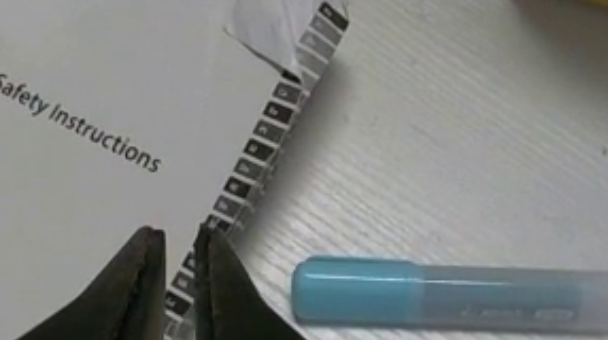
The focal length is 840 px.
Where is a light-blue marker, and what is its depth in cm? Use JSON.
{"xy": [458, 296], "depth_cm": 29.0}
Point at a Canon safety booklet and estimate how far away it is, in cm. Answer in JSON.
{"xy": [24, 145], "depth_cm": 32.9}
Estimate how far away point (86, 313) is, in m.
0.103
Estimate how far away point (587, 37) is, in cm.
34.1
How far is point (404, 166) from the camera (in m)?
0.328
